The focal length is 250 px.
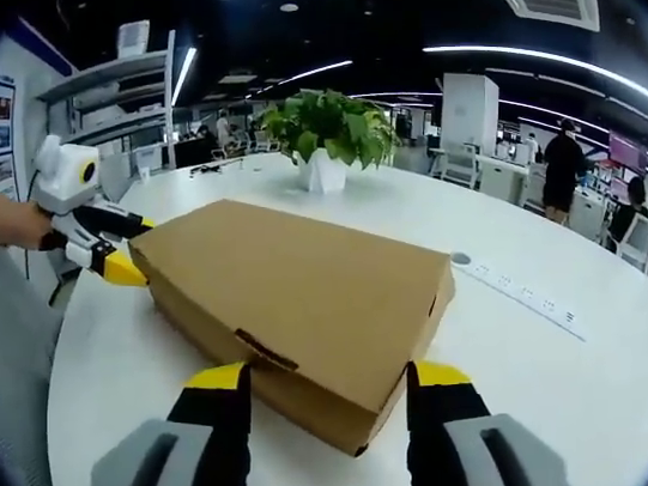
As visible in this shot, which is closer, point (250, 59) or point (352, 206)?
point (352, 206)

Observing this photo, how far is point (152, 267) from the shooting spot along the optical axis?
18.0cm

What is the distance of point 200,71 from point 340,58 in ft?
9.971

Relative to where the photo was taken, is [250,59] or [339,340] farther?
[250,59]

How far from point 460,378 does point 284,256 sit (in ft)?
0.444

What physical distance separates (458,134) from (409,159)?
50.25 inches

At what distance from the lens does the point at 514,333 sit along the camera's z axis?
21.3cm

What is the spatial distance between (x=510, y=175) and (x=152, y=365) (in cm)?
312.2

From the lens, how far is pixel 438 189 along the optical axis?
79.9 cm

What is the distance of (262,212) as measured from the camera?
25.6cm

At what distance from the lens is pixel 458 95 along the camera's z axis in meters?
4.125

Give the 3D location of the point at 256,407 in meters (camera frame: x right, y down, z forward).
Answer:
(-0.052, 0.127, 0.160)

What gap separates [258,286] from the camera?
0.151 meters

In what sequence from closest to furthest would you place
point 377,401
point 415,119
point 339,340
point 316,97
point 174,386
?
point 377,401 → point 339,340 → point 174,386 → point 316,97 → point 415,119

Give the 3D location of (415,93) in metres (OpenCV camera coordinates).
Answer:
(2.105, -3.522, 4.901)

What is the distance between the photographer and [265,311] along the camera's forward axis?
0.433 feet

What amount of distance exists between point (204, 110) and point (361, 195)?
6529 mm

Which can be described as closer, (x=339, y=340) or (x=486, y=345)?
(x=339, y=340)

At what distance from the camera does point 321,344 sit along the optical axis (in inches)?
4.27

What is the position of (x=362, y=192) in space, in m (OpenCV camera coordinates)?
(0.110, -0.148, 0.717)

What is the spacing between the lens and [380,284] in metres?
0.147

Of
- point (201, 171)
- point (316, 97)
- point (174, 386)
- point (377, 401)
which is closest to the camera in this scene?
point (377, 401)

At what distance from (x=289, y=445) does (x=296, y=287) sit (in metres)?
0.115
